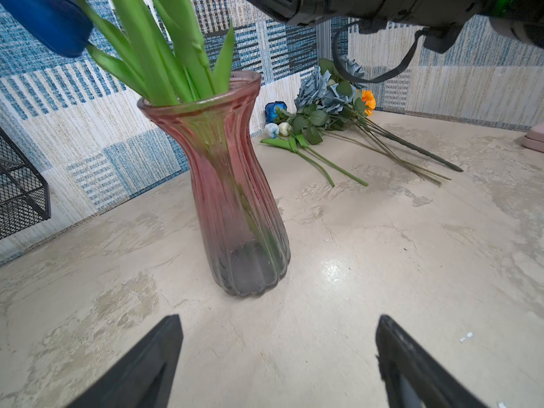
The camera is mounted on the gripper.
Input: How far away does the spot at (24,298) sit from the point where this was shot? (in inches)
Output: 13.6 in.
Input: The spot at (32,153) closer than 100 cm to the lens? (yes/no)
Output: Yes.
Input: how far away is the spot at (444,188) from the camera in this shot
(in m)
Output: 0.364 m.
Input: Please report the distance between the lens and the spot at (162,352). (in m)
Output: 0.080 m.
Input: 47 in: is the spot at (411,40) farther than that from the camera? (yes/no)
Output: No.
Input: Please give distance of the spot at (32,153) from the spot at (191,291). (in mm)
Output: 398 mm.
